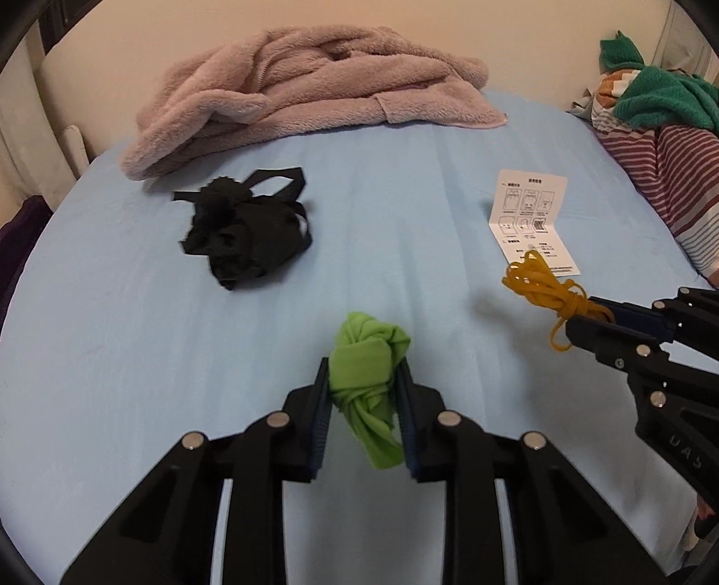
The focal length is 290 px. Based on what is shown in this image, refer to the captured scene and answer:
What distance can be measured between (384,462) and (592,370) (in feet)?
0.661

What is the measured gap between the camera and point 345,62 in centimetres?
32.3

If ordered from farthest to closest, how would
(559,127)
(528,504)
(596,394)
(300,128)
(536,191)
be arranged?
(559,127) → (300,128) → (536,191) → (596,394) → (528,504)

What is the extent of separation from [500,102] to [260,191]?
1.681 feet

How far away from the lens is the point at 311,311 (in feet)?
0.697

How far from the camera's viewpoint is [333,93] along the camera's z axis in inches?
13.48

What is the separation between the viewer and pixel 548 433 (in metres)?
0.153

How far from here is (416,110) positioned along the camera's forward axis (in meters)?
0.327

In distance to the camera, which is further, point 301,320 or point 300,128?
point 300,128

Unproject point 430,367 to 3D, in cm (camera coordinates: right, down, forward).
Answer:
(4.9, 5.1, 18.7)

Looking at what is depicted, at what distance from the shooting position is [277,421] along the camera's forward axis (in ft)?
0.243

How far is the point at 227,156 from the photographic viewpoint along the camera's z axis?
1.122 ft

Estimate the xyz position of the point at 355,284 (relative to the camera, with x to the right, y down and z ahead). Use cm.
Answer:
(-0.3, -0.6, 22.3)

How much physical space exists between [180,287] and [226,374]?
0.105 m

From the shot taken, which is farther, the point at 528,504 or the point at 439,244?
the point at 439,244

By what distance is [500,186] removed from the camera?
0.729ft

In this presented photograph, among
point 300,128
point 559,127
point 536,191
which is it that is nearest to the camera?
point 536,191

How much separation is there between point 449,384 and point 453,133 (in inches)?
13.58

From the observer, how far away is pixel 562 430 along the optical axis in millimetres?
153

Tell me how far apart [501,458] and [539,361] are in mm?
156

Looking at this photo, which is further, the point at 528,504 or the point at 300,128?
the point at 300,128

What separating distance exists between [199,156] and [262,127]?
115 mm

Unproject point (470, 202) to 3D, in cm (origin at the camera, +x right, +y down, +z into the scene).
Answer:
(11.5, -9.3, 26.9)
